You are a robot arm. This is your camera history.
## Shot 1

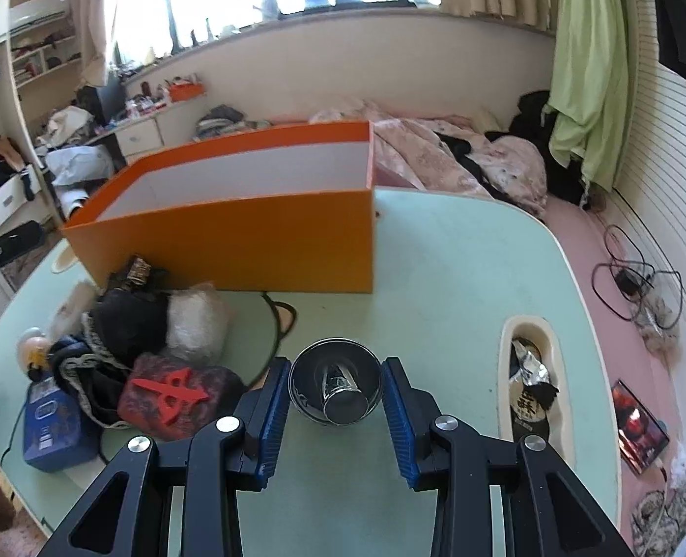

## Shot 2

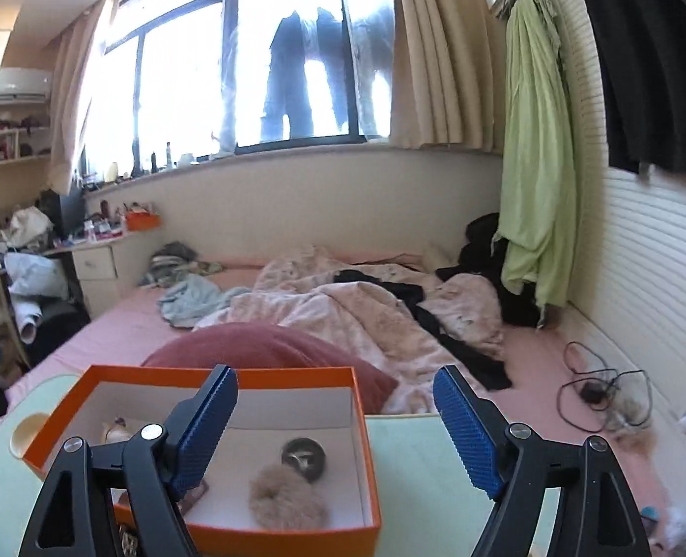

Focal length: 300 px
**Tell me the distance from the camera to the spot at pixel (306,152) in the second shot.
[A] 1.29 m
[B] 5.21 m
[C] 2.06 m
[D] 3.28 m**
A

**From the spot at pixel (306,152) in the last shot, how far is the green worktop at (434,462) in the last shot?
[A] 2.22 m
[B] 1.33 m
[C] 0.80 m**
B

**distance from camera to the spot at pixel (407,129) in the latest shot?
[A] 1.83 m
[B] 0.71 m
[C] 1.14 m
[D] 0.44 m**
C

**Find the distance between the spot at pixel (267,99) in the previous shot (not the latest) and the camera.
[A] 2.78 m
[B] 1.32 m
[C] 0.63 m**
B

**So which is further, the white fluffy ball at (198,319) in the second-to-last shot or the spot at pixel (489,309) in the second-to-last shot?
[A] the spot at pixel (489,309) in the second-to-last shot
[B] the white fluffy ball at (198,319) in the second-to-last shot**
A

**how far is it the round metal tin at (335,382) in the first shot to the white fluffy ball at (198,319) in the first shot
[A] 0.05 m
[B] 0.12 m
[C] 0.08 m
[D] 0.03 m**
C

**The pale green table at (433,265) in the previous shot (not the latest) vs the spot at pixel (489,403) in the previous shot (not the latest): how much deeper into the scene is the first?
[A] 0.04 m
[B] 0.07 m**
B

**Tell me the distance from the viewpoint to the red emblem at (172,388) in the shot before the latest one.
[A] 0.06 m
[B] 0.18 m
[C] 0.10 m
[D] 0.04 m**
C

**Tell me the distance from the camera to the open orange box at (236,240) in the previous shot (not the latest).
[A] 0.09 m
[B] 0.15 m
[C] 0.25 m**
B

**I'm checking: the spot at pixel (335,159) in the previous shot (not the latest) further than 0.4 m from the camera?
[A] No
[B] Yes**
A

